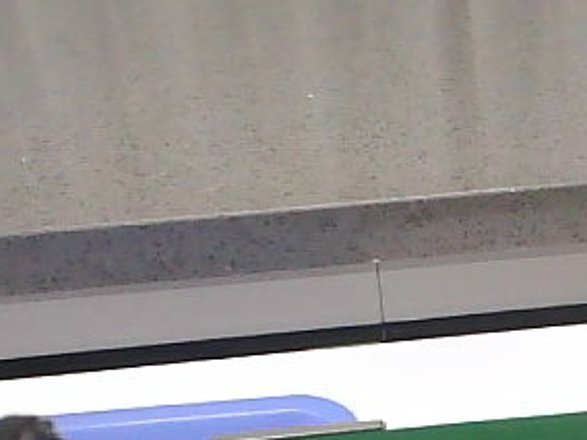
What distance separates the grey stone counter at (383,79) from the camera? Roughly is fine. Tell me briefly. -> It's 76 cm away.
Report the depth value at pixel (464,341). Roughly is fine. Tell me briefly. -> 59 cm from the camera.
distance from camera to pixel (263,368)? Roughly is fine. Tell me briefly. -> Pixel (263,368) sits about 59 cm away.
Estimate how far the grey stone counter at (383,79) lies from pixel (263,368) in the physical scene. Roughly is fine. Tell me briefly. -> About 27 cm apart.
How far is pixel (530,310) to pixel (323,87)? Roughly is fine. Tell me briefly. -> That's roughly 25 cm.
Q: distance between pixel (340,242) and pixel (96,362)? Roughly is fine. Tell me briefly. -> I'd say 16 cm.
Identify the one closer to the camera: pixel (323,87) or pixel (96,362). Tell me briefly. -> Pixel (96,362) is closer to the camera.
